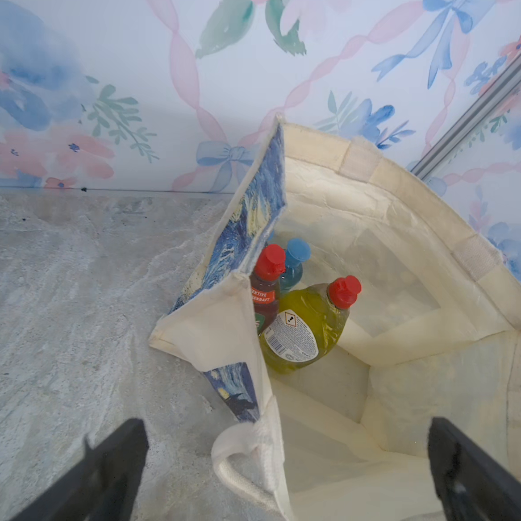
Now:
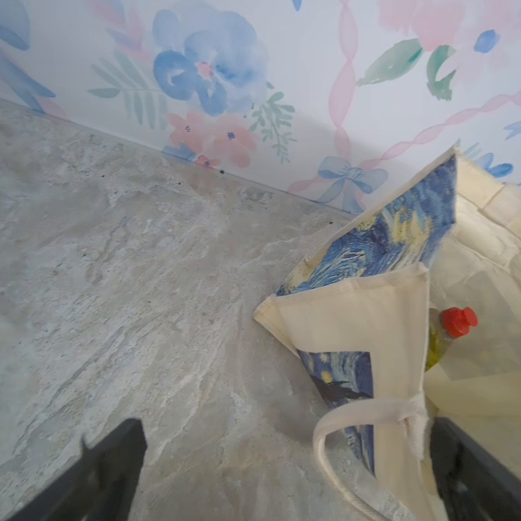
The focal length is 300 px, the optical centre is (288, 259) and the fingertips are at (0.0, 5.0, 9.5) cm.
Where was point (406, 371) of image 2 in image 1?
[259, 384]
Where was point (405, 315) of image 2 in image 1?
[247, 324]
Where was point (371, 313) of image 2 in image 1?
[229, 324]
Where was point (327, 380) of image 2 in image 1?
[225, 396]
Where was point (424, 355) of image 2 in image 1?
[263, 367]
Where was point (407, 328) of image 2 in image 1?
[251, 337]
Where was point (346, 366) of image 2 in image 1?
[235, 379]
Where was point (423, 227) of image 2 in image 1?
[265, 214]
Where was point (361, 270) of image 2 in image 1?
[226, 272]
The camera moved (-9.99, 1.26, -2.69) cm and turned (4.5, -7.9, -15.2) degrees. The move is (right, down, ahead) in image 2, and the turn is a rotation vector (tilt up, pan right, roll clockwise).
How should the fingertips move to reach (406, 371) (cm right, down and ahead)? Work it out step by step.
Same point in image 1: (259, 384)
Lens distortion: small
Corrected for the turn = (259, 384) rotated by (-4.5, 7.9, 15.2) degrees = (264, 404)
Parallax in x = 264 - 406 = -142 px
Pixels from centre = 264 - 288 = -24 px
Depth = (focal length * move right - pixels from centre * move ahead) / parallax = (300 * (-9.99) - (-24) * (-2.69)) / (-142) = (-2997 - 64.56) / (-142) = -3061.56 / (-142) = 21.6 cm
Right of the camera ≈ 8.4 cm
Down from the camera ≈ 7.5 cm
From the fingertips = (right, down, depth) - fingertips = (8.4, 7.5, 21.6) - (0.0, 5.0, 9.5) = (8.4, 2.5, 12.1) cm
Between the fingers? no
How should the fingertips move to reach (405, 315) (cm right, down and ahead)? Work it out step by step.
Same point in image 1: (247, 324)
Lens distortion: small
Corrected for the turn = (247, 324) rotated by (-4.5, 7.9, 15.2) degrees = (269, 340)
Parallax in x = 269 - 405 = -136 px
Pixels from centre = 269 - 288 = -19 px
Depth = (focal length * move right - pixels from centre * move ahead) / parallax = (300 * (-9.99) - (-19) * (-2.69)) / (-136) = (-2997 - 51.11) / (-136) = -3048.11 / (-136) = 22.4 cm
Right of the camera ≈ 8.7 cm
Down from the camera ≈ 3.9 cm
From the fingertips = (right, down, depth) - fingertips = (8.7, 3.9, 22.4) - (0.0, 5.0, 9.5) = (8.7, -1.1, 12.9) cm
Between the fingers? no
